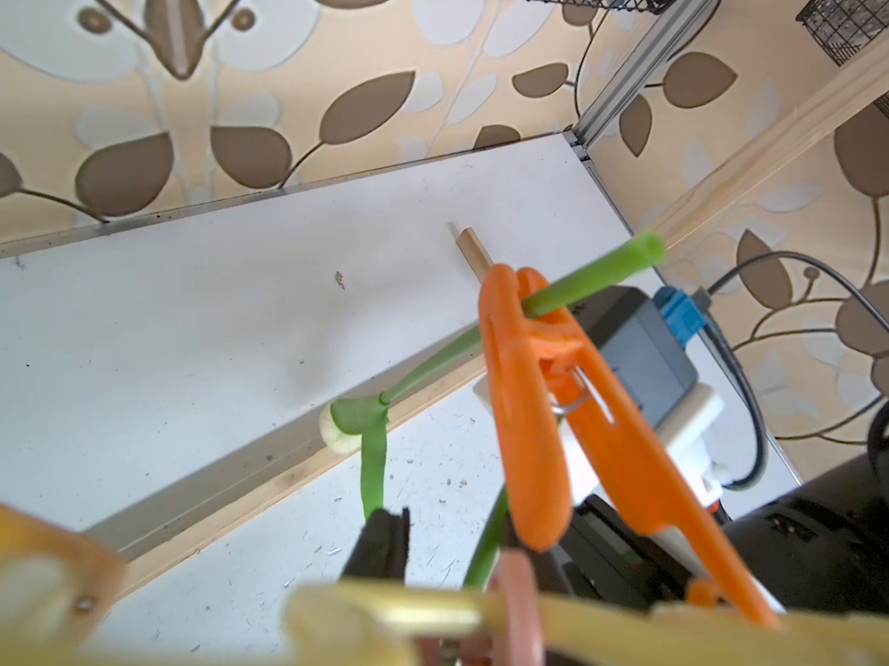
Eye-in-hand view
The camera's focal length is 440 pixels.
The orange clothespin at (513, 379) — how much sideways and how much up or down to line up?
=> About 1.2 centimeters to the right and 3.2 centimeters up.
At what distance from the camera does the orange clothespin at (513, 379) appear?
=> The depth is 8.9 centimeters.
